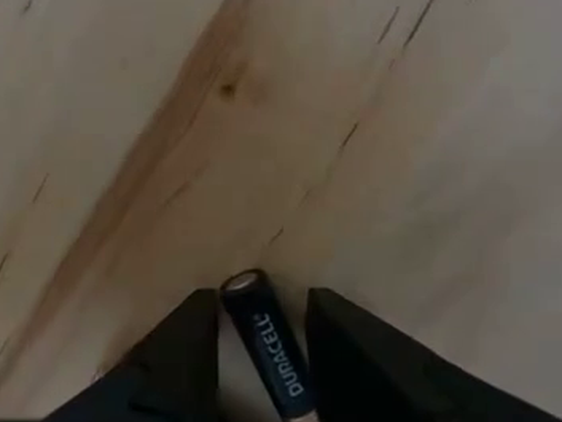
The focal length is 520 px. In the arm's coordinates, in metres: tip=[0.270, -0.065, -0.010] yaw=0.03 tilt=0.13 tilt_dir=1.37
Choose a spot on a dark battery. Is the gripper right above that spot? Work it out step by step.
Dark battery: at (273, 368)
Spot straight below the gripper: (258, 311)
Offset right in the picture ≈ 0.002 m
Offset up in the picture ≈ -0.007 m
Picture right, in the arm's axes = (cos(yaw), sin(yaw)) = (cos(0.03), sin(0.03)) = (1.000, 0.030)
Picture up, in the arm's axes = (-sin(yaw), cos(yaw)) = (-0.030, 1.000)
Move = offset right × picture right + offset up × picture up = 0.002 × (1.000, 0.030) + (-0.007) × (-0.030, 1.000) = (0.002, -0.007) m
Target = tip + move = (0.270, -0.065) + (0.002, -0.007) = (0.272, -0.072) m
Distance to move = √(0.002² + (-0.007)²) = 0.007 m
Lined up (within 0.02 m)? 0.007 < 0.02, so yes
